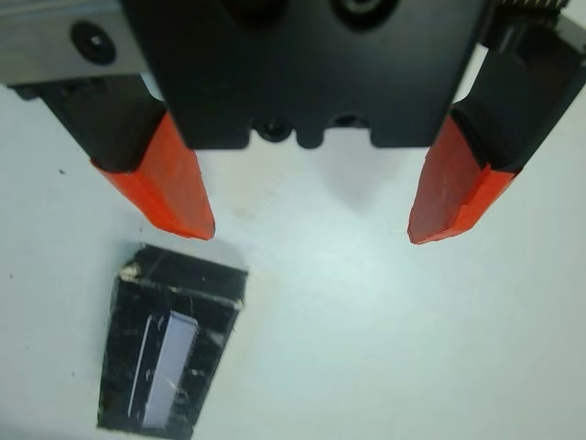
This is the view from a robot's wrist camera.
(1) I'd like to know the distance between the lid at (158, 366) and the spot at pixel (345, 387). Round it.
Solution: approximately 0.15 m
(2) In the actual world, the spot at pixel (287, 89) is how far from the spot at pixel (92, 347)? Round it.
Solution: approximately 0.22 m
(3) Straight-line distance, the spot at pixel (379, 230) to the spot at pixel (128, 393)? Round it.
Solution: approximately 0.18 m
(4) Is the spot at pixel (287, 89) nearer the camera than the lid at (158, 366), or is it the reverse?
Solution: the spot at pixel (287, 89)
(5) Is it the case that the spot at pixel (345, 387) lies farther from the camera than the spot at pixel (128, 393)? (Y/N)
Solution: Y
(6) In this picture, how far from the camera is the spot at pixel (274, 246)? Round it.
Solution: approximately 0.17 m
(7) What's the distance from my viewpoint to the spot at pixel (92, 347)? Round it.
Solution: approximately 0.18 m
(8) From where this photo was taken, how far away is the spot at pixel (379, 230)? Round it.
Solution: approximately 0.17 m
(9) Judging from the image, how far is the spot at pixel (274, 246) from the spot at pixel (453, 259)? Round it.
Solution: approximately 0.12 m
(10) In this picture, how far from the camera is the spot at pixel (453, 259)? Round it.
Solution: approximately 0.19 m
